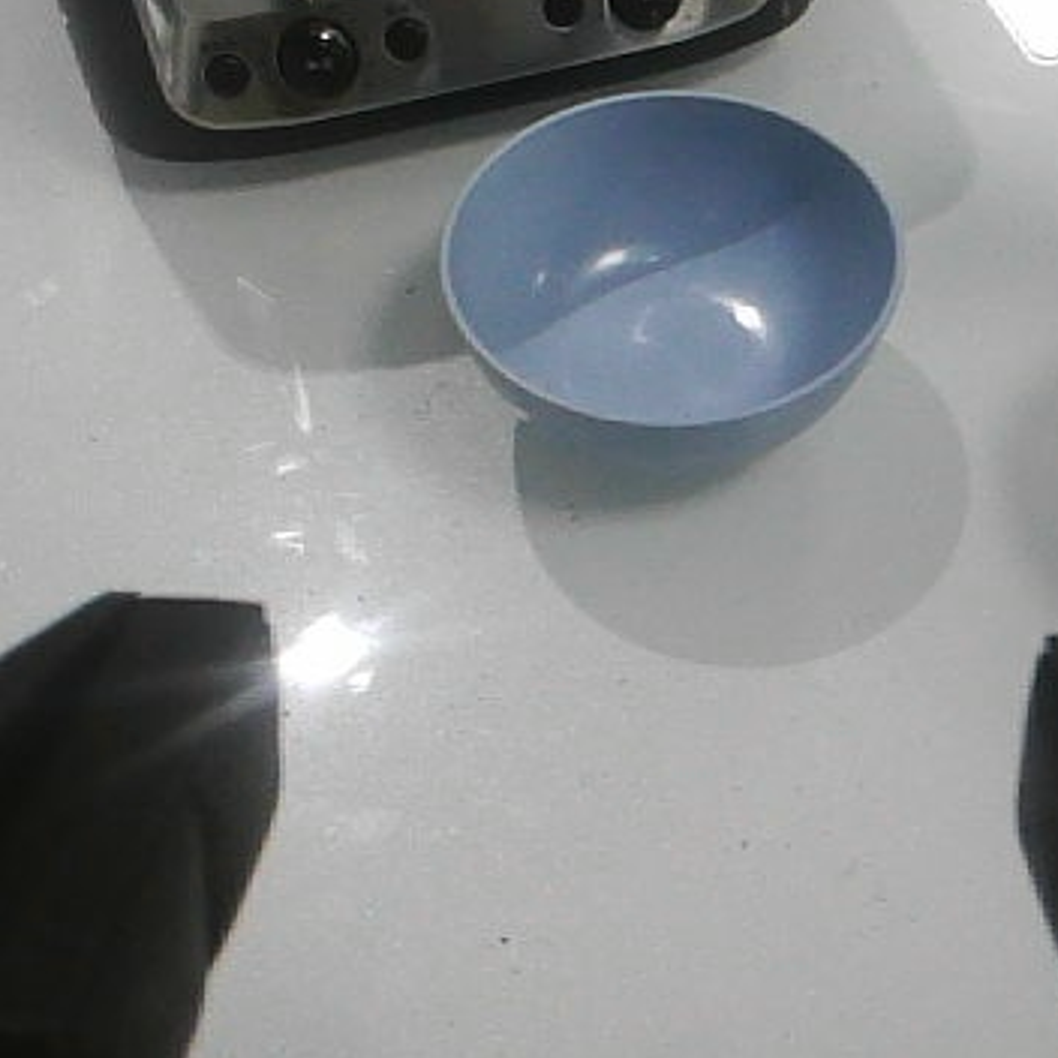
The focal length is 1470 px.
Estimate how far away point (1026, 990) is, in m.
0.35
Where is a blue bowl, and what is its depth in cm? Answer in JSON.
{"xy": [674, 269], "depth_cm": 49.1}
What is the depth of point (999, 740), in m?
0.39
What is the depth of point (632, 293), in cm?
49.0
